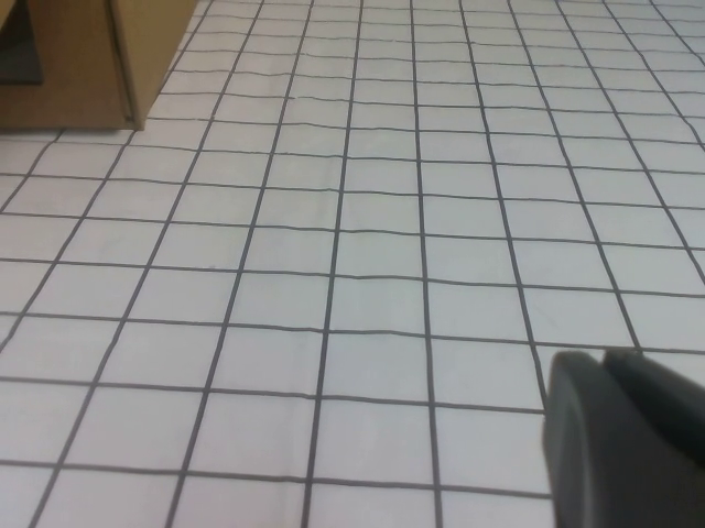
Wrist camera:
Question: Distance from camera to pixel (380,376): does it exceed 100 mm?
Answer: Yes

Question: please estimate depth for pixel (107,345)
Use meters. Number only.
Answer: 0.302

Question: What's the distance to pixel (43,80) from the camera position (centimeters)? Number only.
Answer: 42.0

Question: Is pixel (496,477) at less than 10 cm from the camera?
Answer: No

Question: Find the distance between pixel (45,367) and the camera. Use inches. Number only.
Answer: 11.5

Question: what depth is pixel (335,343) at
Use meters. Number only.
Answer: 0.305

